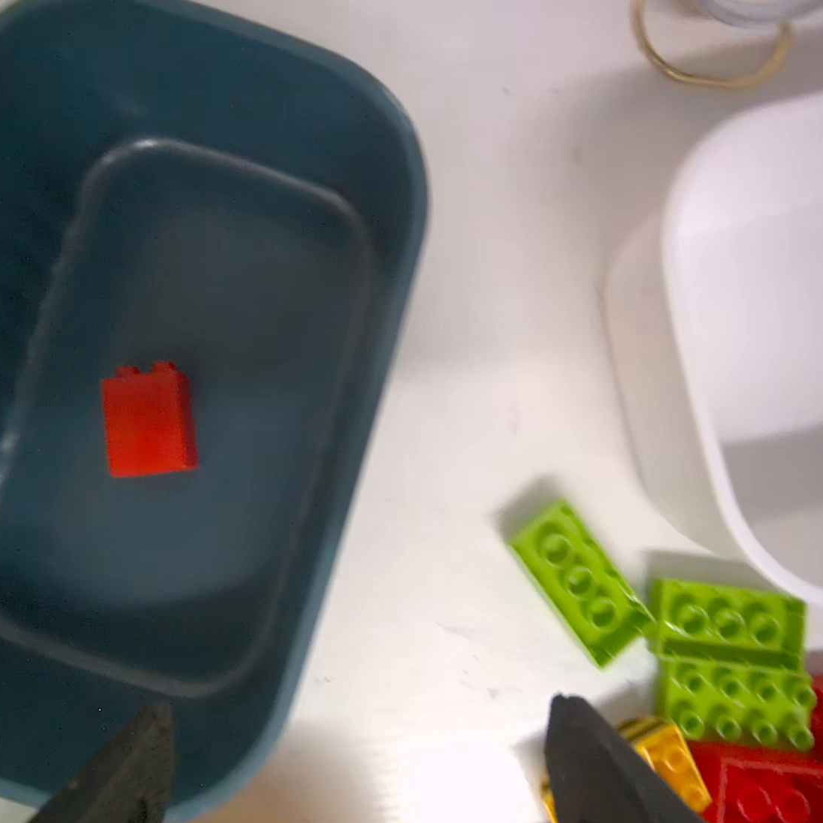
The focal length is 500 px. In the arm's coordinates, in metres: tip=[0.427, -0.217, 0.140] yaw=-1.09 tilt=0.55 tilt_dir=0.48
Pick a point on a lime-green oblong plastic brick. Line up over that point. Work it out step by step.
Lime-green oblong plastic brick: pixel (569, 568)
Spot straight below the gripper: (358, 592)
Gap right in the picture: about 0.093 m
Gap up in the picture: about 0.010 m
Picture right, in the arm's axes = (cos(yaw), sin(yaw)) = (cos(-1.09), sin(-1.09)) = (0.462, -0.887)
Picture up, in the arm's axes = (-sin(yaw), cos(yaw)) = (0.887, 0.462)
Move = gap right * picture right + gap up * picture up = 0.093 * (0.462, -0.887) + 0.010 * (0.887, 0.462) = (0.052, -0.078) m
Target = tip + move = (0.427, -0.217) + (0.052, -0.078) = (0.479, -0.295) m
Length of the move = sqrt(0.052^2 + (-0.078)^2) = 0.094 m
Already lined up (within 0.02 m)? 0.094 >= 0.02, so no
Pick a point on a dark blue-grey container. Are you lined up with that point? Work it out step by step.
Dark blue-grey container: pixel (171, 191)
Spot straight below the gripper: (358, 592)
Gap right in the picture: about -0.083 m
Gap up in the picture: about 0.166 m
Picture right, in the arm's axes = (cos(yaw), sin(yaw)) = (cos(-1.09), sin(-1.09)) = (0.462, -0.887)
Picture up, in the arm's axes = (-sin(yaw), cos(yaw)) = (0.887, 0.462)
Move = gap right * picture right + gap up * picture up = -0.083 * (0.462, -0.887) + 0.166 * (0.887, 0.462) = (0.109, 0.150) m
Target = tip + move = (0.427, -0.217) + (0.109, 0.150) = (0.536, -0.067) m
Length of the move = sqrt(0.109^2 + 0.150^2) = 0.185 m
Lined up (within 0.02 m)? 0.185 >= 0.02, so no
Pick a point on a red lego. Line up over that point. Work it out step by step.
Red lego: pixel (146, 400)
Spot straight below the gripper: (358, 592)
Gap right in the picture: about -0.087 m
Gap up in the picture: about 0.077 m
Picture right, in the arm's axes = (cos(yaw), sin(yaw)) = (cos(-1.09), sin(-1.09)) = (0.462, -0.887)
Picture up, in the arm's axes = (-sin(yaw), cos(yaw)) = (0.887, 0.462)
Move = gap right * picture right + gap up * picture up = -0.087 * (0.462, -0.887) + 0.077 * (0.887, 0.462) = (0.028, 0.113) m
Target = tip + move = (0.427, -0.217) + (0.028, 0.113) = (0.455, -0.104) m
Length of the move = sqrt(0.028^2 + 0.113^2) = 0.116 m
Already lined up (within 0.02 m)? 0.116 >= 0.02, so no
